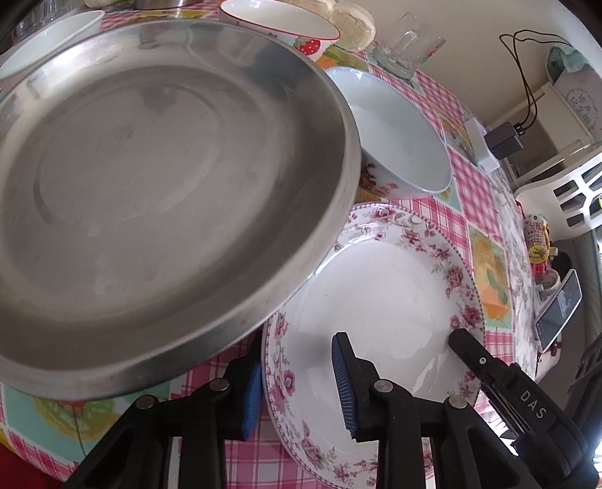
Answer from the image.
**Question:** Checking: how far is the spot at 321,122 from my camera right now?
**Answer:** About 11.9 cm

**Question:** How far does the spot at 445,360 lie from the point of view of this shot?
**Answer:** About 14.5 cm

**Question:** I need the depth offset of the spot at 501,223 relative to the spot at 464,333, please.
**Answer:** About 15.5 cm

**Question:** The spot at 121,222 is how far from the camera?
**Answer:** About 8.7 cm

**Question:** Need depth of the spot at 221,280 from the camera.
**Answer:** About 8.6 cm

**Question:** How far does the camera sit from the spot at 414,163?
**Answer:** About 17.5 cm

**Question:** Distance, the spot at 501,223 to the spot at 121,222?
**Answer:** About 44.8 cm

